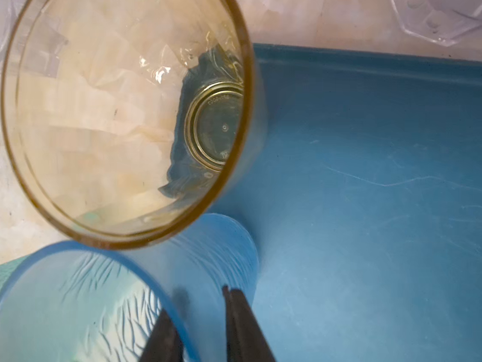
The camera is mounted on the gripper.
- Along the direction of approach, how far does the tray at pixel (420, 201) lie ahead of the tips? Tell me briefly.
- 87 millimetres more.
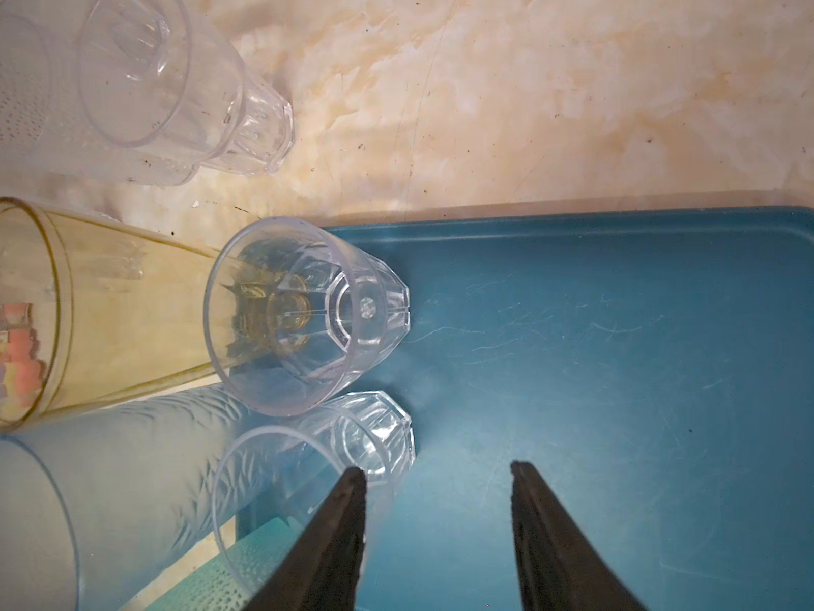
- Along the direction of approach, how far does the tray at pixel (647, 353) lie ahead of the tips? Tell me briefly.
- 102 millimetres more.
